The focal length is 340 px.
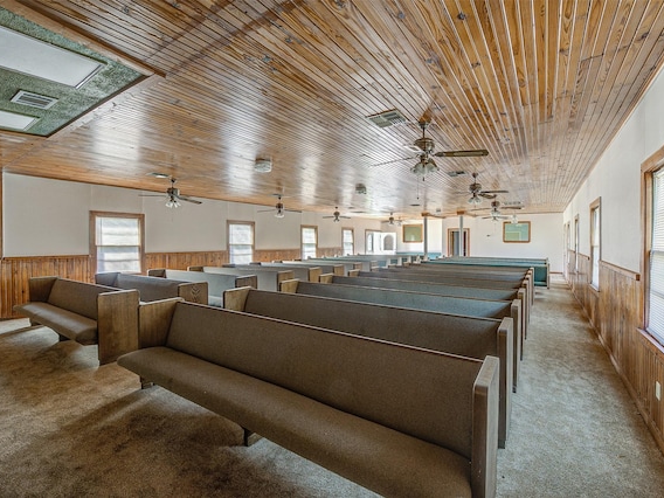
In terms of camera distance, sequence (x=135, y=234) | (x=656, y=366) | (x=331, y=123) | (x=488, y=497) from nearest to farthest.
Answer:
(x=488, y=497), (x=656, y=366), (x=331, y=123), (x=135, y=234)

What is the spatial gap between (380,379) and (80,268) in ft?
22.6

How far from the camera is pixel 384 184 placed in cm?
640

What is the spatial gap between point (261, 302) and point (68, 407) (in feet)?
5.31

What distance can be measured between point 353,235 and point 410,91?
11946 mm

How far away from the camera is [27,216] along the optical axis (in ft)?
19.0

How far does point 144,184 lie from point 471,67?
20.9ft

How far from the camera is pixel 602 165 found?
4.39 m

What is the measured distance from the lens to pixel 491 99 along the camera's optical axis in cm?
281

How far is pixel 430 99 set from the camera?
2778mm

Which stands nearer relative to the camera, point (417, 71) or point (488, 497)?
point (488, 497)

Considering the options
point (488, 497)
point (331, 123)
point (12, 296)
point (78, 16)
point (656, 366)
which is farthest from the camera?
point (12, 296)

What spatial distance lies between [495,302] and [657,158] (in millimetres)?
1482

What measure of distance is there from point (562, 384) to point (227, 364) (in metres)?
2.91

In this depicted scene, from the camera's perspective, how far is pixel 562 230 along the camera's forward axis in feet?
40.8

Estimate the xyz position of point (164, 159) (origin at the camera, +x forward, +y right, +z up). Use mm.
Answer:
(4718, -2321, 1241)

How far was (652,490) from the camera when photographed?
1.69 meters

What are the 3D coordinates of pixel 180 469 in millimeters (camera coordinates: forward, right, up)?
(1885, -837, -1223)

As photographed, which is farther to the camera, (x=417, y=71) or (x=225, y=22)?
(x=417, y=71)

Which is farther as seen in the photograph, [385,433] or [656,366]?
[656,366]

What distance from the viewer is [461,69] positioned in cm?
233

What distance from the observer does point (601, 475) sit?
1.81 m

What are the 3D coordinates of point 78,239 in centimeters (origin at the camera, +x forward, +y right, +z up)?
(641, -473, 19)
